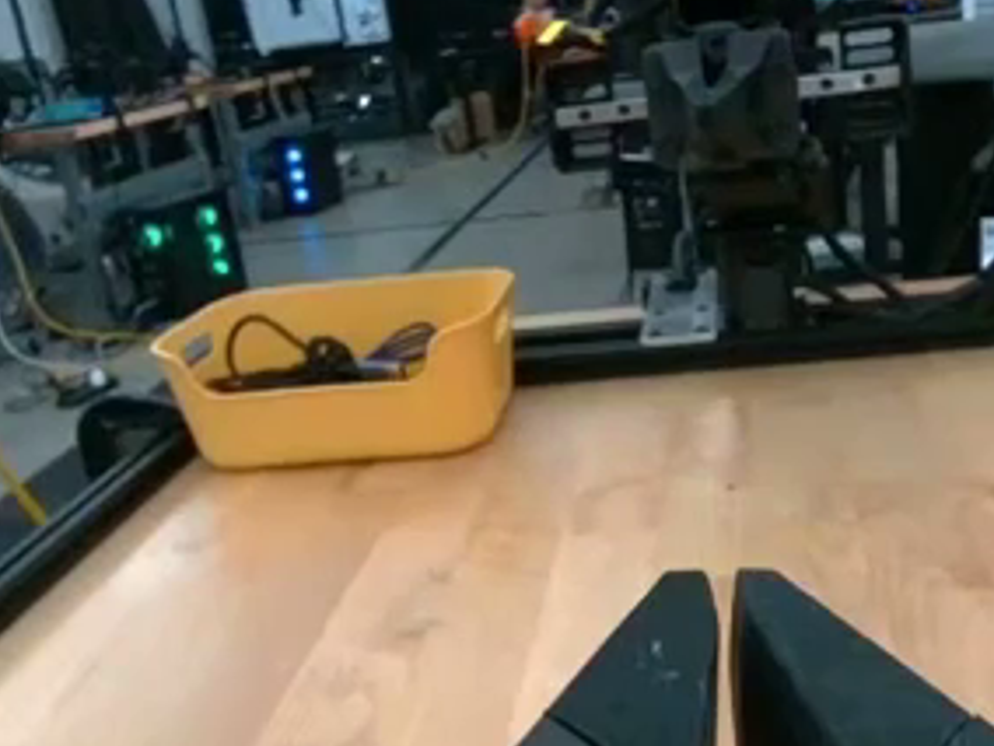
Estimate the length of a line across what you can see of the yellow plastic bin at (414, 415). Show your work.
Real span ~ 19.3 cm
Opposite edges: (173, 387), (507, 357)
Apparent span = sqrt((507 - 173)**2 + (387 - 357)**2) = 335 px
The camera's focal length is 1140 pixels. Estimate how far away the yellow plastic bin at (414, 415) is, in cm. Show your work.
Distance = focal length * real span / apparent span = 1140 * 19.3 / 335 = 65.7 cm
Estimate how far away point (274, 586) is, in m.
0.532
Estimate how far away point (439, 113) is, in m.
5.829
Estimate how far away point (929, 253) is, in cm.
107.5
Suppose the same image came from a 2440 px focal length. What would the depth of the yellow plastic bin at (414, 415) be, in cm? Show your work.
Distance = focal length * real span / apparent span = 2440 * 19.3 / 335 = 140.6 cm
